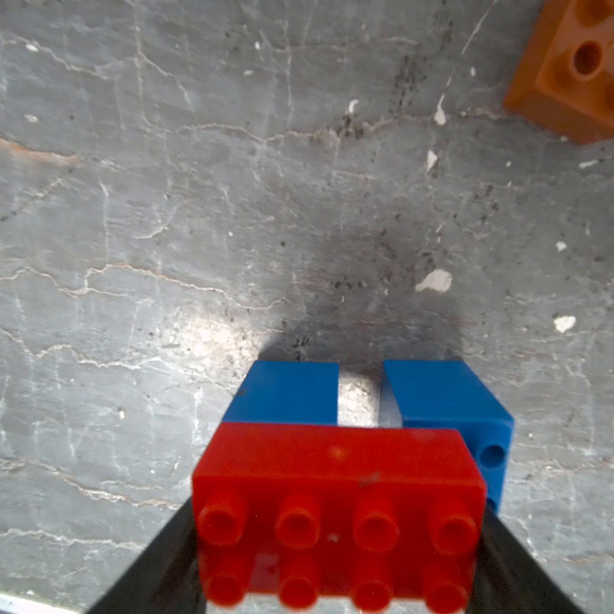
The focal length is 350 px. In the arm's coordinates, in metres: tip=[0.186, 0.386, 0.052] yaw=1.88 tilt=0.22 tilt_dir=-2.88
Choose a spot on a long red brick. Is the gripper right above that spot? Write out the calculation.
Long red brick: pixel (337, 479)
Going straight down, the gripper lands at: (340, 504)
Offset right in the picture ≈ -0.001 m
Offset up in the picture ≈ 0.027 m
Picture right, in the arm's axes = (cos(yaw), sin(yaw)) = (cos(1.88), sin(1.88)) = (-0.304, 0.953)
Picture up, in the arm's axes = (-sin(yaw), cos(yaw)) = (-0.953, -0.304)
Move = offset right * picture right + offset up * picture up = -0.001 * (-0.304, 0.953) + 0.027 * (-0.953, -0.304) = (-0.025, -0.009) m
New position = tip + move = (0.186, 0.386) + (-0.025, -0.009) = (0.161, 0.377) m
Distance to move = sqrt((-0.025)^2 + (-0.009)^2) = 0.027 m
Lined up (within 0.02 m)? 0.027 >= 0.02, so no
